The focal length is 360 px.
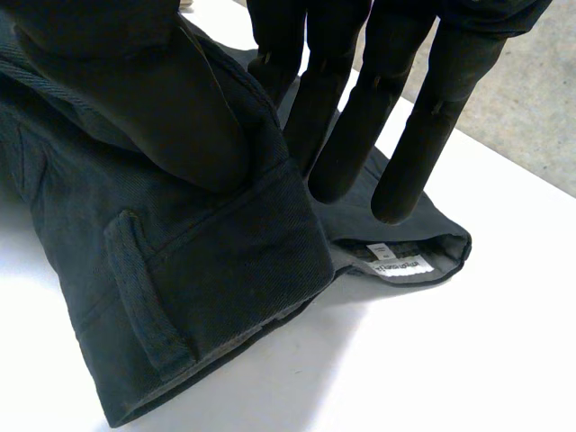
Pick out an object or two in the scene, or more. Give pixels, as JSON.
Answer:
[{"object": "white label", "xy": [400, 265]}, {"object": "folded waistband", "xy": [180, 269]}]

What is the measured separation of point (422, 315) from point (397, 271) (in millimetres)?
35

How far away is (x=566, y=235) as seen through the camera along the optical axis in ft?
1.451

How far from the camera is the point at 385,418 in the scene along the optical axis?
0.175 m

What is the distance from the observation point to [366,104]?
0.133 metres

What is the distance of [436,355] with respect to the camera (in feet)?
0.714

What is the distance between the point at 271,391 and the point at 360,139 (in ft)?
0.398

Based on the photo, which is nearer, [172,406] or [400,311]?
[172,406]

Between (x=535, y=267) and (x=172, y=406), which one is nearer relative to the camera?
(x=172, y=406)

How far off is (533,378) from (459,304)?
6.2 centimetres

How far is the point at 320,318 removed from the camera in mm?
208

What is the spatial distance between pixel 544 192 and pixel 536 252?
9.46 inches

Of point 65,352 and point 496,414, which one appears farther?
point 496,414

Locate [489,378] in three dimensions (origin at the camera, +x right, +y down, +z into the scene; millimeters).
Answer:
(127, 103, 218)

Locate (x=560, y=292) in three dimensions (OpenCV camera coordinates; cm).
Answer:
(25.7, 7.4, 32.7)

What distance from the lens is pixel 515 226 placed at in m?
0.405

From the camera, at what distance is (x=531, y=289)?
313 mm

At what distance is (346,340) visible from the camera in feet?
0.665
